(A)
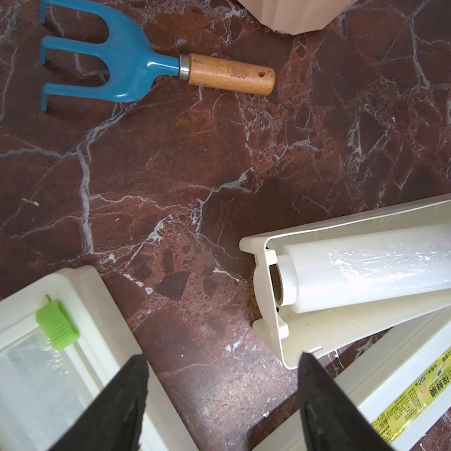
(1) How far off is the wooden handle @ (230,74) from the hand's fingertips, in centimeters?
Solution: 21.4 cm.
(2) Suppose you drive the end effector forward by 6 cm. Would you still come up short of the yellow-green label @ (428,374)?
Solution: Yes.
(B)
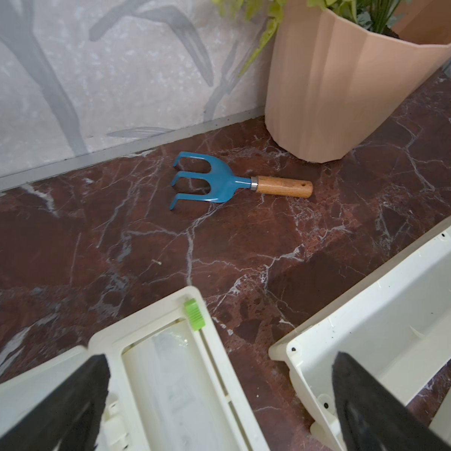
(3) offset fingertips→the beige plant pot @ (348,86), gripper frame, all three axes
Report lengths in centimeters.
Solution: 13.7 cm to the right / 8.9 cm up / 23.8 cm forward.
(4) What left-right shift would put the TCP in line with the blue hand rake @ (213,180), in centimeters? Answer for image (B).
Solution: 0.7 cm to the left.
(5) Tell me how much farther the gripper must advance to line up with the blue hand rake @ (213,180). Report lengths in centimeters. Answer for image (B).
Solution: 26.2 cm.
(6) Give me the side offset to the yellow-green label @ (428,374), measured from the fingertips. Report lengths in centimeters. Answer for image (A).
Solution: 20.8 cm to the right.
